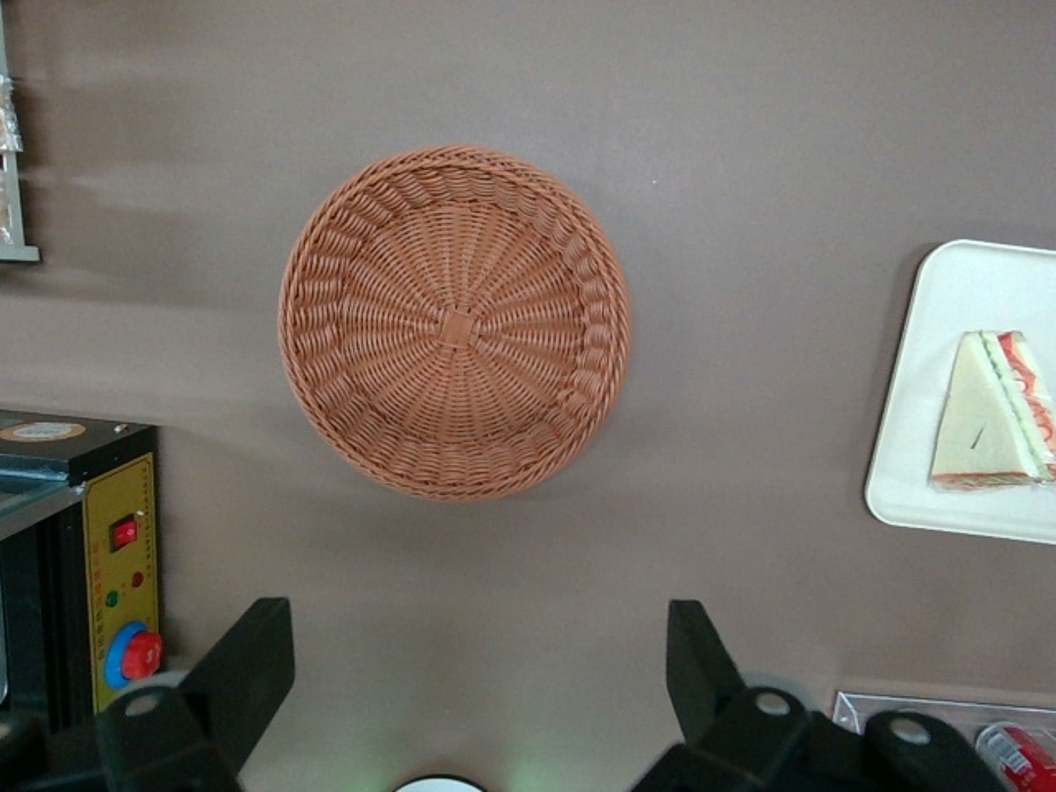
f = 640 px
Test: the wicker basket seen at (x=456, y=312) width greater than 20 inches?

No

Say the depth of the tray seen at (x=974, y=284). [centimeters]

~56.3 centimeters

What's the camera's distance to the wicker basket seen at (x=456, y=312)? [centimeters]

~56.5 centimeters

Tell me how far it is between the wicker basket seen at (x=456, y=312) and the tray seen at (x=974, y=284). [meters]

~0.460 meters

